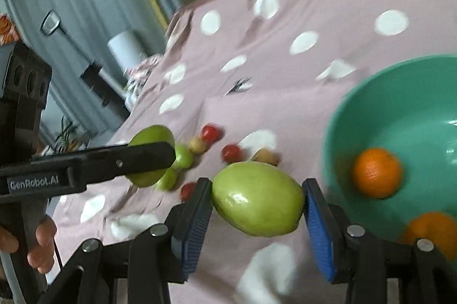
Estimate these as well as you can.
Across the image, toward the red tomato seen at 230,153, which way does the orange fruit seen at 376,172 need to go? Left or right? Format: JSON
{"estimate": "left"}
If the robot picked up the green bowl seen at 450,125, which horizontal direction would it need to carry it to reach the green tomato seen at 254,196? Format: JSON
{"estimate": "left"}
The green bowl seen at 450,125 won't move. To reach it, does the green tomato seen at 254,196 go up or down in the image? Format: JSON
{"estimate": "up"}
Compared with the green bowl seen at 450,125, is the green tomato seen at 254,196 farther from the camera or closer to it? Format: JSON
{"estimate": "closer"}
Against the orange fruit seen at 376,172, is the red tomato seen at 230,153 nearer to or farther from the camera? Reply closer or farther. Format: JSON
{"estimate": "farther"}
